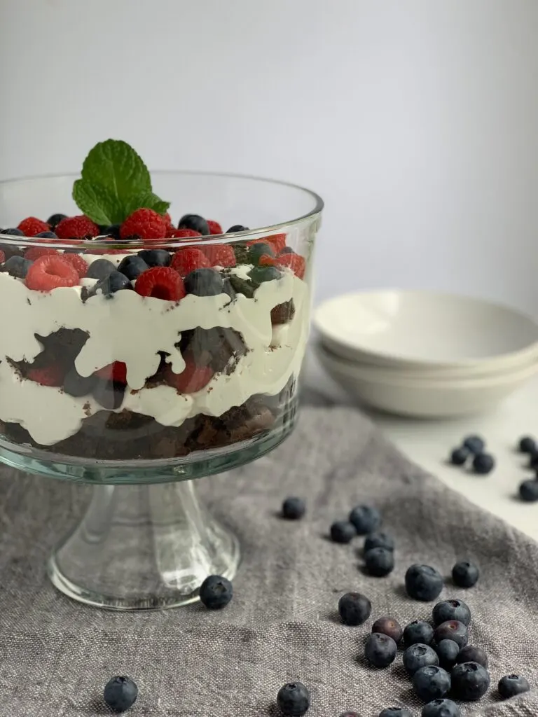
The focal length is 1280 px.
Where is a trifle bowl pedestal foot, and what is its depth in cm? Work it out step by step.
Pixel: (142, 549)
Endpoints: (47, 565), (231, 533)
Span in the image = sqrt((231 - 47)^2 + (565 - 533)^2) = 187 px
Real span: about 12.0 cm
Distance from the camera = focal length * real span / span in the image = 1280 * 12.0 / 187 = 82.1 cm
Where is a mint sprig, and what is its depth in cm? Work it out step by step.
Pixel: (115, 184)
Endpoints: (85, 159), (162, 213)
Span in the image = sqrt((162 - 85)^2 + (213 - 159)^2) = 94 px
Real span: about 5.9 cm
Distance from the camera = focal length * real span / span in the image = 1280 * 5.9 / 94 = 80.3 cm
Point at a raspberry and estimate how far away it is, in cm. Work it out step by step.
Pixel: (50, 274)
Endpoints: (26, 276), (76, 272)
Span in the image = sqrt((76 - 26)^2 + (276 - 272)^2) = 50 px
Real span: about 2.6 cm
Distance from the camera = focal length * real span / span in the image = 1280 * 2.6 / 50 = 66.6 cm
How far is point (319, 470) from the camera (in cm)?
95.9
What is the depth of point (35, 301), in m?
0.68
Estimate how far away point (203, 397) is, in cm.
70.0
